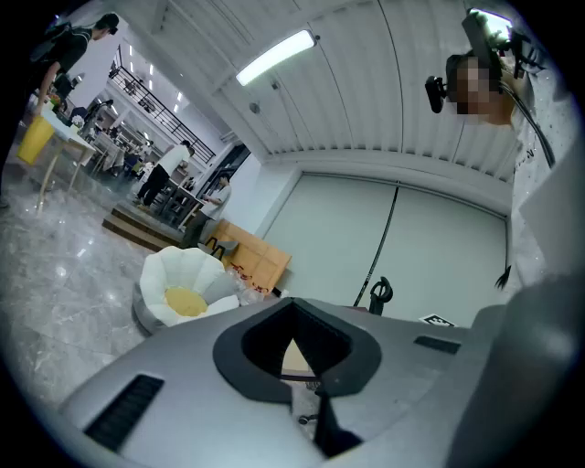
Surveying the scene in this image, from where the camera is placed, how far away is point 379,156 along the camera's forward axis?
1.574 meters

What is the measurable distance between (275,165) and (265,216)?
1.329 meters

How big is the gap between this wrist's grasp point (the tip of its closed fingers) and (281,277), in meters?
1.791

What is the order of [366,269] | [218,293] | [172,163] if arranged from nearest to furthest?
[218,293]
[366,269]
[172,163]

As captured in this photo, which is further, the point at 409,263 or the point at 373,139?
the point at 373,139

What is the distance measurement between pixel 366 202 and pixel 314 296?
138.4cm

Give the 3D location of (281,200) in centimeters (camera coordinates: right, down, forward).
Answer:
(-18.8, -54.8, 235.2)

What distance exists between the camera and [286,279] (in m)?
1.757

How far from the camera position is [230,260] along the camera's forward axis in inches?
80.39

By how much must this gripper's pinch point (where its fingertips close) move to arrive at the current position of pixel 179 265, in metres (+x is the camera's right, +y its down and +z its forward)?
(-0.939, 0.225, 0.832)

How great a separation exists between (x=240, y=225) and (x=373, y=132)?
2506 mm

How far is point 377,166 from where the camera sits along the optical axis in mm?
1605

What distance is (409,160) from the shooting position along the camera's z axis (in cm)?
133.1

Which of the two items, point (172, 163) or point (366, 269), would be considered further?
point (172, 163)

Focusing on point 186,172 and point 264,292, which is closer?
point 264,292

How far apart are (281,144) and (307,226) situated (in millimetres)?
1827

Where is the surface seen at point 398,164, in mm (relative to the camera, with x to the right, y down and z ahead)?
(1383, -881, 1408)

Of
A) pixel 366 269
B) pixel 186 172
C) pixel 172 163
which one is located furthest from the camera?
pixel 186 172

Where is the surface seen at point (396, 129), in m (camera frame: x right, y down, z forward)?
(1.254, -1.238, 1.185)

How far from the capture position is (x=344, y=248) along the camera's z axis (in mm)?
1596

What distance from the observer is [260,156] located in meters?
2.911

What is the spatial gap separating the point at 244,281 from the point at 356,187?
77.94 inches

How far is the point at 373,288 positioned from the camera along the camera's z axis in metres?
0.883

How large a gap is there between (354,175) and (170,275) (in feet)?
8.378

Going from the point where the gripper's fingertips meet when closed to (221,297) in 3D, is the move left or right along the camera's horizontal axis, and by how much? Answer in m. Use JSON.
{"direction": "left", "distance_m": 0.604}

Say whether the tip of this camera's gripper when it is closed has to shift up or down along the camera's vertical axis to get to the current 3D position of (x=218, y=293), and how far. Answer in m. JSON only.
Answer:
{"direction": "down", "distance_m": 0.475}

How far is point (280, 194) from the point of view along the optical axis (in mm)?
2305
